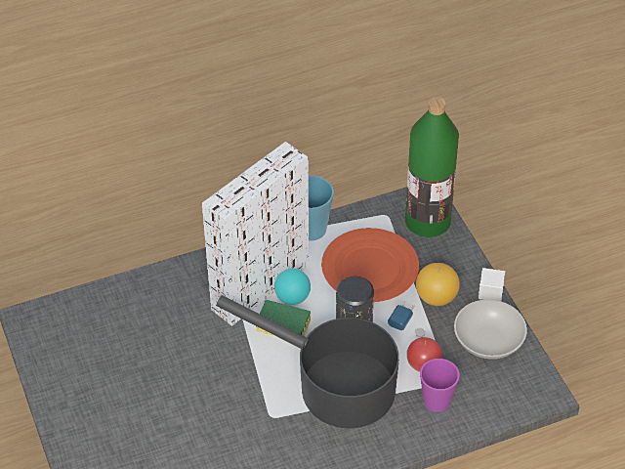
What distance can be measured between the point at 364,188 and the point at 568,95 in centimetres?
71.4

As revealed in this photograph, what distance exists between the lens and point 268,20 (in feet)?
15.545

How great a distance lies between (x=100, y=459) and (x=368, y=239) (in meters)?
0.670

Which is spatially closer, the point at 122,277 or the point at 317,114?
the point at 122,277

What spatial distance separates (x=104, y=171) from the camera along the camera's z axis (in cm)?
431.2

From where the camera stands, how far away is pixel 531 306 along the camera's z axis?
398.3 centimetres

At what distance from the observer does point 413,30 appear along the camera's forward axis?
4.702 m

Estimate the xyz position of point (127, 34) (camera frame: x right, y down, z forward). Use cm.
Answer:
(-56.8, -61.3, 469.6)

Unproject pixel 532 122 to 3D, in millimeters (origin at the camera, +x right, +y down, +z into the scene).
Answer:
(638, -324, 4433)

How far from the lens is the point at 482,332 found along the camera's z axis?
2.757 metres

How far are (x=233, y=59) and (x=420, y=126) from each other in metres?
1.957

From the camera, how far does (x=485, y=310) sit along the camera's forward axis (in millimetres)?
2773

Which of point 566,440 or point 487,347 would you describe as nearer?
point 487,347

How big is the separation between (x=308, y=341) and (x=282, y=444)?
181mm

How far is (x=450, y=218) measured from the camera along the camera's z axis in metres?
2.918

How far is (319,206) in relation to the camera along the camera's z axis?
9.274ft

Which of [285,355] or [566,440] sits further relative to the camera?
[566,440]
